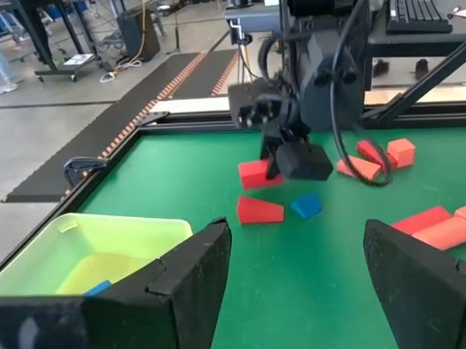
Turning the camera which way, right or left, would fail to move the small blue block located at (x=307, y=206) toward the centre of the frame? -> left
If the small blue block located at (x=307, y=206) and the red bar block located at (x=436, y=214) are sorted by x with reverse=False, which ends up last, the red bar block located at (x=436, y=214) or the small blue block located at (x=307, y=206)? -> the red bar block
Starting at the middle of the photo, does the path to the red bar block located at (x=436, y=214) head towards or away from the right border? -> towards
